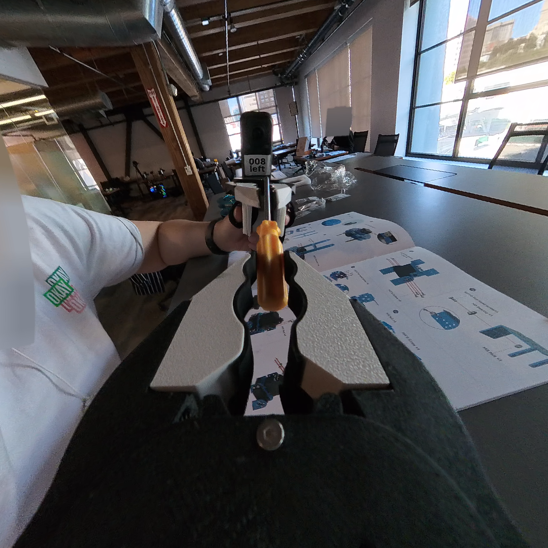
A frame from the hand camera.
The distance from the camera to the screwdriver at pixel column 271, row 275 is 13.3 centimeters.
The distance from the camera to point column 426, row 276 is 27.9 centimeters.
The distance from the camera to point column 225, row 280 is 10.7 centimeters.
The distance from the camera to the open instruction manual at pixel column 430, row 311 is 23.4 centimeters.
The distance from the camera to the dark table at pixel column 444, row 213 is 41.5 centimeters.
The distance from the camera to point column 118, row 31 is 226.1 centimeters.
